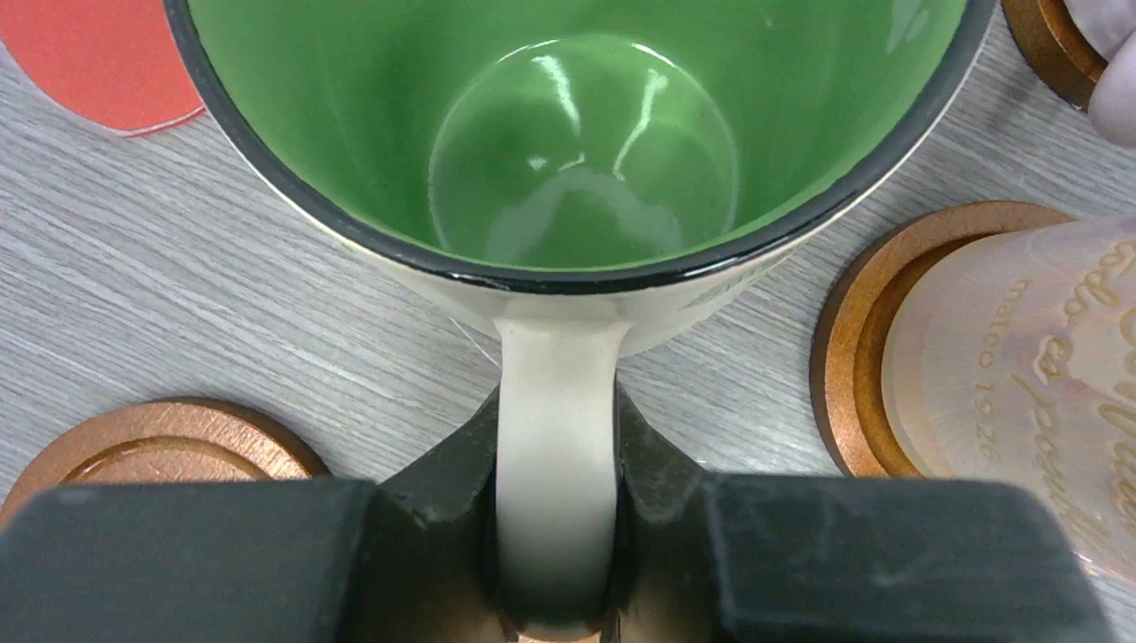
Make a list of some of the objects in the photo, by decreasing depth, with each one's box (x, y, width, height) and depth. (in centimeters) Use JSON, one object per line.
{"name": "red round coaster", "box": [0, 0, 204, 137], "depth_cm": 18.1}
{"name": "round wooden coaster", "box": [1003, 0, 105, 110], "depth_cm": 17.9}
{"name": "round wooden coaster", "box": [810, 201, 262, 276], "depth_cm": 17.9}
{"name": "round wooden coaster", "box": [0, 399, 330, 126], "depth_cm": 17.7}
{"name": "frosted glass cup", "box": [883, 218, 253, 363], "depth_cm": 12.5}

